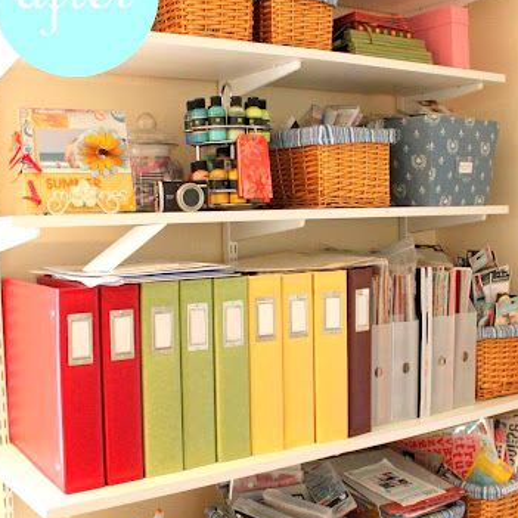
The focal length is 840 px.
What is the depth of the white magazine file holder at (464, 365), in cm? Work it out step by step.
Opposite edges: (466, 312), (464, 406)
Actual span ≈ 22.4 cm
Span in the image = sqrt((466 - 464)^2 + (406 - 312)^2) = 94 px
Distance = focal length * actual span / span in the image = 840 * 22.4 / 94 = 200.2 cm
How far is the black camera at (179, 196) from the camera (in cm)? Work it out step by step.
Opposite edges: (157, 196), (207, 196)
Actual span ≈ 9.7 cm
Span in the image = 207 - 157 = 50 px
Distance = focal length * actual span / span in the image = 840 * 9.7 / 50 = 163.0 cm
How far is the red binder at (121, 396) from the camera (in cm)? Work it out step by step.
Opposite edges: (119, 285), (124, 483)
Actual span ≈ 35.2 cm
Span in the image = sqrt((124 - 119)^2 + (483 - 285)^2) = 198 px
Distance = focal length * actual span / span in the image = 840 * 35.2 / 198 = 149.3 cm
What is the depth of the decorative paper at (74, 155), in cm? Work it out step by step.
Opposite edges: (13, 166), (131, 165)
Actual span ≈ 20.7 cm
Span in the image = sqrt((131 - 13)^2 + (166 - 165)^2) = 118 px
Distance = focal length * actual span / span in the image = 840 * 20.7 / 118 = 147.4 cm
